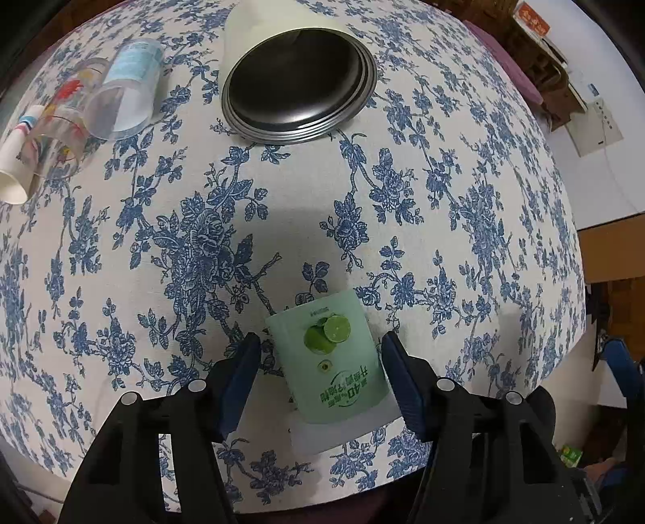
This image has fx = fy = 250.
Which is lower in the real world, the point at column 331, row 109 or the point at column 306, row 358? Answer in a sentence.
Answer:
It's the point at column 331, row 109.
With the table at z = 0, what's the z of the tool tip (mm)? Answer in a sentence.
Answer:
I'd estimate 17 millimetres.
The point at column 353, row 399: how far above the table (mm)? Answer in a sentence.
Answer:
Its height is 51 millimetres.
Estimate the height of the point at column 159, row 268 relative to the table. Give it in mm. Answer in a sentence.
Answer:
Its height is 0 millimetres.
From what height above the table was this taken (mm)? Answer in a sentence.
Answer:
The camera is at 147 millimetres.
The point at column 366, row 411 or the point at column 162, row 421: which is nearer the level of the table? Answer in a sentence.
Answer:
It's the point at column 366, row 411.
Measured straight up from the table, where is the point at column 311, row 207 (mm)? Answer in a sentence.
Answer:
Its height is 0 millimetres.
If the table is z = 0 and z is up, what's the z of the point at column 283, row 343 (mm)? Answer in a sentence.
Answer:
Its height is 43 millimetres.
